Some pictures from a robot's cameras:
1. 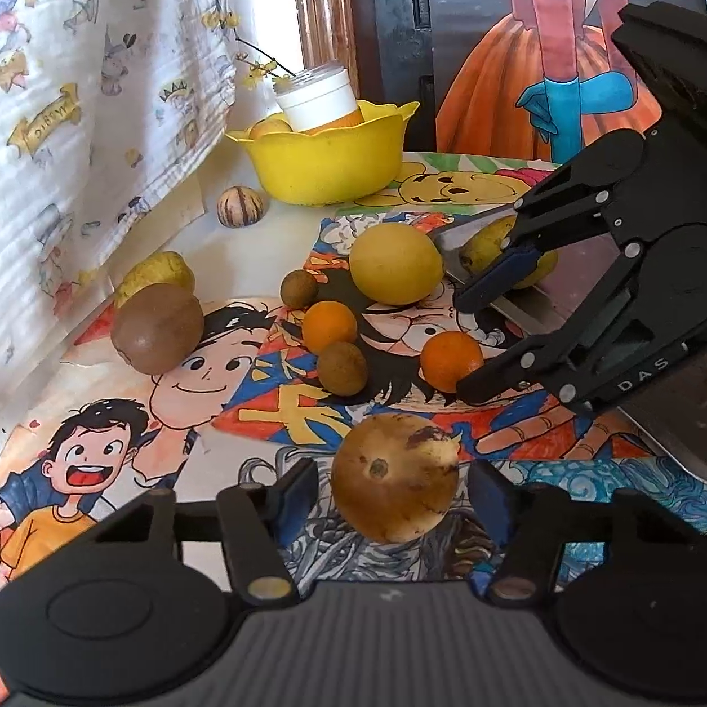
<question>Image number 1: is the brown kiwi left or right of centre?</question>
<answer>left</answer>
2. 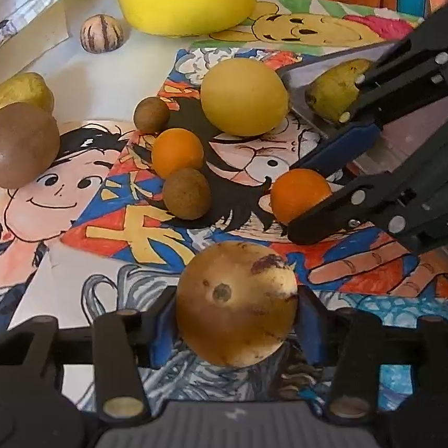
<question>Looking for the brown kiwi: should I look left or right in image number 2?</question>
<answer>left</answer>
